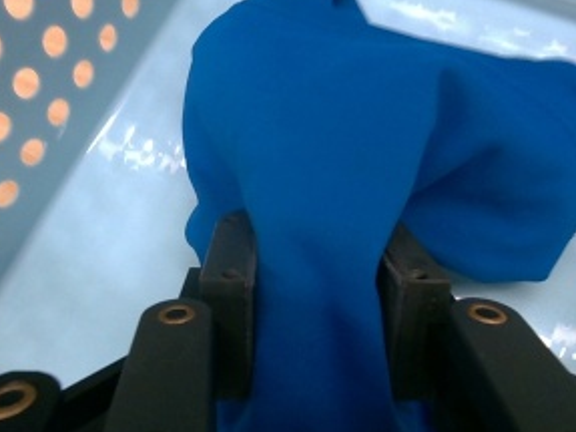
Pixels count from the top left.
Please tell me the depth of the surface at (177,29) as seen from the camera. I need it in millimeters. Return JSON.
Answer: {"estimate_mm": 164}
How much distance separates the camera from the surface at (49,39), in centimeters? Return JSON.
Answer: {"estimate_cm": 12}
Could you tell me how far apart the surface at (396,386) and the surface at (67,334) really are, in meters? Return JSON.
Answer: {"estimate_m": 0.11}
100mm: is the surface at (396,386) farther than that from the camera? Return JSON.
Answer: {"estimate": false}
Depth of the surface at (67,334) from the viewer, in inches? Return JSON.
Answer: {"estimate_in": 5}
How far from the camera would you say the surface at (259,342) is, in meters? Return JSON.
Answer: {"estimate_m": 0.07}
